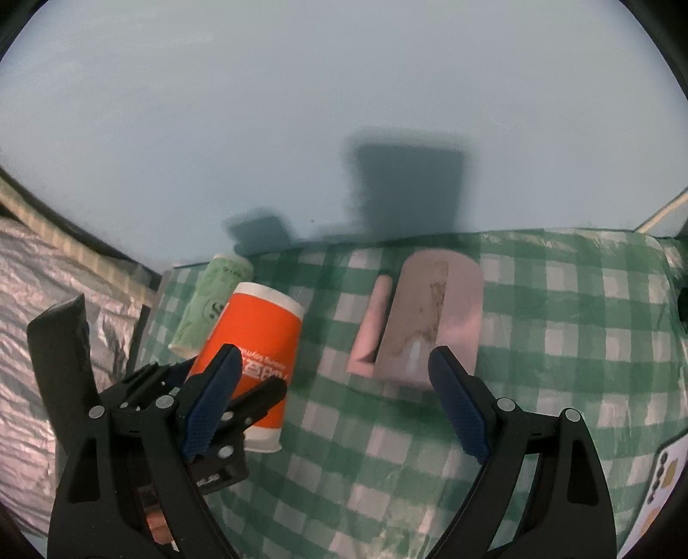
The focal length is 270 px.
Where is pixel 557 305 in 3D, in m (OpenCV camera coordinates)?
(0.195, 0.023, 0.171)

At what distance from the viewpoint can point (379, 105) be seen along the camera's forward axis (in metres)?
0.14

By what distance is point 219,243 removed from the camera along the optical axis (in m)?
0.36

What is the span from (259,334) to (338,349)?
107 mm

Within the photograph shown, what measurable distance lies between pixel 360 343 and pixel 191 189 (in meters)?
0.24

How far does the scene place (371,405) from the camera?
21.3 cm

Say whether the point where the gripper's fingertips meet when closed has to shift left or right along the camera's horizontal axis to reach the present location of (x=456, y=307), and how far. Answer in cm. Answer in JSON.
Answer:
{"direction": "right", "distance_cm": 7.6}

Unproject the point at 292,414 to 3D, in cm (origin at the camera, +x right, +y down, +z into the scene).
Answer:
(-4.2, 13.5, 24.0)

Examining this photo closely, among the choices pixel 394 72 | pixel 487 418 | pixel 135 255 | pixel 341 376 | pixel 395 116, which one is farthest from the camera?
pixel 135 255

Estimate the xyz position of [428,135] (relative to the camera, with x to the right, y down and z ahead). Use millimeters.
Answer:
(64, -97, 153)

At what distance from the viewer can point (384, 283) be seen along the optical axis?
244 mm

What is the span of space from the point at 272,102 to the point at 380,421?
26.1 centimetres

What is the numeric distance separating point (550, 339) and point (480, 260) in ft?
0.33

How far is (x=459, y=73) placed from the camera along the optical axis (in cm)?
10.4

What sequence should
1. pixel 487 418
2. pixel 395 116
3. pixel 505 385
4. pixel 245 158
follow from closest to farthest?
1. pixel 487 418
2. pixel 395 116
3. pixel 505 385
4. pixel 245 158

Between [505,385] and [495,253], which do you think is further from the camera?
[495,253]

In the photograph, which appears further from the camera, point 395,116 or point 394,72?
point 395,116

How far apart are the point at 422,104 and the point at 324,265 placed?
20.6cm

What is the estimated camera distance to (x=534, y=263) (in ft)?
0.64

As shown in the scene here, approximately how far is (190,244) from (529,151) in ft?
1.47

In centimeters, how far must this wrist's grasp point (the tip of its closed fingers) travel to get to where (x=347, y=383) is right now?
12.0

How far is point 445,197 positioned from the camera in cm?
20.3

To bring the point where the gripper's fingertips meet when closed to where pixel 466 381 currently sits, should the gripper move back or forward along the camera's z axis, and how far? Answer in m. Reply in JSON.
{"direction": "back", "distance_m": 0.046}

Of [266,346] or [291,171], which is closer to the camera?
[266,346]

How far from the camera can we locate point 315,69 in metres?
0.12

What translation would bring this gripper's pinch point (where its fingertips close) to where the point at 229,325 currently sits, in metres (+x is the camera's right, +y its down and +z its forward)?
(-0.071, -0.006, 0.037)

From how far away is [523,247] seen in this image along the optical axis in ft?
0.67
